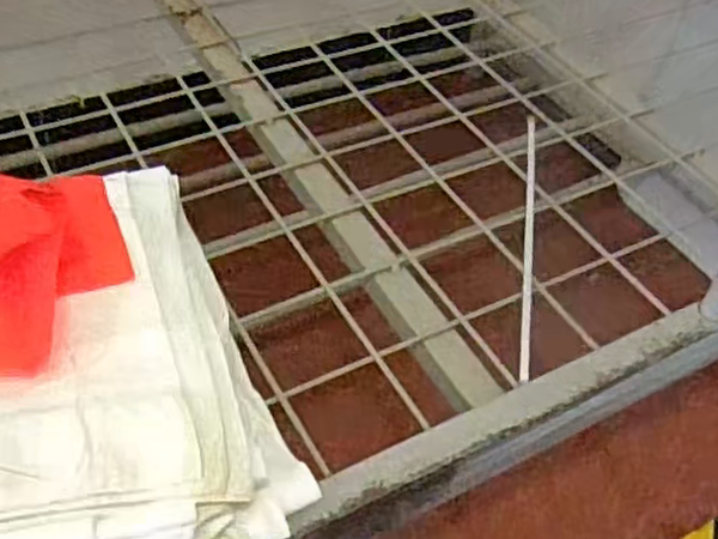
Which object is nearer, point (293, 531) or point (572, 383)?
point (293, 531)

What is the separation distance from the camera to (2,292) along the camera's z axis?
1.421ft

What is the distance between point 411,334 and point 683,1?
30.82 inches

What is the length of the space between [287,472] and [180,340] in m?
0.090

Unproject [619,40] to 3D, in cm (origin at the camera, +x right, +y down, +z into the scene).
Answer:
(36.8, -32.4, 114.2)

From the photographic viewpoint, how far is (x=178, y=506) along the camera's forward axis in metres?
0.370

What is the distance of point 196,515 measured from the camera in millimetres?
373

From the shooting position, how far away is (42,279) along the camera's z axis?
0.434m

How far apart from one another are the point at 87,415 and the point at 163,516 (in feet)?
0.203

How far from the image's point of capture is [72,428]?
38.0 cm

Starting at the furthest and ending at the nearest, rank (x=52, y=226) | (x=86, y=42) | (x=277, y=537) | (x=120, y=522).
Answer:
(x=86, y=42), (x=52, y=226), (x=277, y=537), (x=120, y=522)

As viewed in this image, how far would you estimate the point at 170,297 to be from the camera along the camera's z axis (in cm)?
46.3

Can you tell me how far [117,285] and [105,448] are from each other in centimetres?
11.2

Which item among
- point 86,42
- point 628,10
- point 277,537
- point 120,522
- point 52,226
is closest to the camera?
point 120,522

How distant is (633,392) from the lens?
20.02 inches

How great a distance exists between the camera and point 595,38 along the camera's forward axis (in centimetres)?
115.8

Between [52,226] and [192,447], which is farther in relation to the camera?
[52,226]

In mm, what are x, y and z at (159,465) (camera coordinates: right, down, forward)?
(-91, 89, 372)

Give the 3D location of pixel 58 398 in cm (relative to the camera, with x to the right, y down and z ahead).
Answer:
(-14.4, 6.2, 39.3)

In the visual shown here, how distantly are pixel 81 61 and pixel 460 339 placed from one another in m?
0.455

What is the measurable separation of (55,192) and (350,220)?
0.214m

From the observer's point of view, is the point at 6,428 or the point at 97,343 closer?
the point at 6,428

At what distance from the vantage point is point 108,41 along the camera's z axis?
77.7cm
